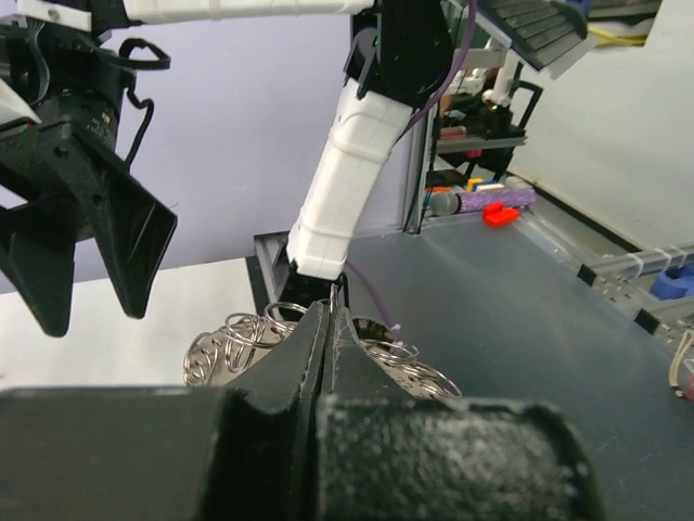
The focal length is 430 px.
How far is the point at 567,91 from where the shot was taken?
2.449 m

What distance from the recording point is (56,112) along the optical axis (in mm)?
280

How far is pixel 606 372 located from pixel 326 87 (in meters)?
0.572

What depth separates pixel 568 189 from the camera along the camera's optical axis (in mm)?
2583

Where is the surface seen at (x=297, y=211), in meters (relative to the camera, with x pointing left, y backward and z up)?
(0.086, -0.784, 0.099)

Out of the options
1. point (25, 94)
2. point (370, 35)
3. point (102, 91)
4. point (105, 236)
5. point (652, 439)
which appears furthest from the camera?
point (652, 439)

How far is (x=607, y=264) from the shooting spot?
0.706 m

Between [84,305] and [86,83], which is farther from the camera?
[84,305]

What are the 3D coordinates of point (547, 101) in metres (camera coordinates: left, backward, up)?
(-1.244, -2.600, 1.008)

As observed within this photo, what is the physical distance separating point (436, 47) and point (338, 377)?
0.326 meters

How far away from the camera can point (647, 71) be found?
6.615 feet

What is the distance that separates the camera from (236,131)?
669mm

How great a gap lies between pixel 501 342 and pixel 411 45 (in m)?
0.407

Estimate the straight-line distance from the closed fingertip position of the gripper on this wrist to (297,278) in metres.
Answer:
0.298

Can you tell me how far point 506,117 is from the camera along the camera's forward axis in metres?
1.317

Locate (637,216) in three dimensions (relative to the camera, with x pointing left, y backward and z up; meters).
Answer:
(-1.521, -2.195, 0.254)

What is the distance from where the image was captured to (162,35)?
56.4 centimetres

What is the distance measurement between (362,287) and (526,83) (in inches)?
53.42

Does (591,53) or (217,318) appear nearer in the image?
(217,318)

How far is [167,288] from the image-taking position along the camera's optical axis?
662mm

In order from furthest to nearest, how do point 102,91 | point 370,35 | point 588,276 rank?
point 588,276
point 370,35
point 102,91

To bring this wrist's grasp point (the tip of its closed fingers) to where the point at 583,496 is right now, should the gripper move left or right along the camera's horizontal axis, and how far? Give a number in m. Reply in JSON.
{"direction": "right", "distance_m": 0.022}

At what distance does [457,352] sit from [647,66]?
2.216m

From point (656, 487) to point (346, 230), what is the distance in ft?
1.311

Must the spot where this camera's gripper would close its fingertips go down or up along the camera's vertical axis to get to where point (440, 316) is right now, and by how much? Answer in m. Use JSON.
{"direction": "down", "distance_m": 0.057}

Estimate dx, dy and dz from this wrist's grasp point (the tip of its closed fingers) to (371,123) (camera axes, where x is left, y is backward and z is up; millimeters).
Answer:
(-28, -224, 142)

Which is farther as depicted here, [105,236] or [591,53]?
[591,53]
